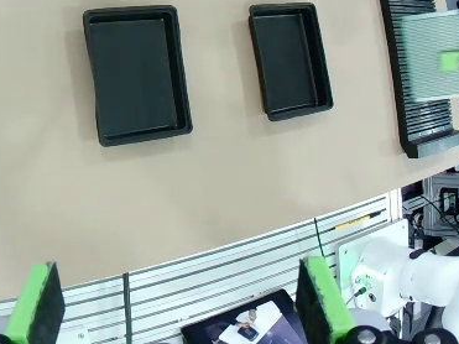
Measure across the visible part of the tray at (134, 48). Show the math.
Actual size ≈ 13.1 cm
Opposite edges: (93, 79), (182, 67)
Size in the image = √((182 − 93)² + (79 − 67)²) = 90 px
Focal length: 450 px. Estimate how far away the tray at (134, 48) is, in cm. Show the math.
Distance from the camera = focal length × actual size / size in the image = 450 × 13.1 / 90 = 65.5 cm
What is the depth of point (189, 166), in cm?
67.7
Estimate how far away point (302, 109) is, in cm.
72.1
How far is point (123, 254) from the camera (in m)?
0.634
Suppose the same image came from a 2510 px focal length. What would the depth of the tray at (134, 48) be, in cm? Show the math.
Distance from the camera = focal length × actual size / size in the image = 2510 × 13.1 / 90 = 365.3 cm
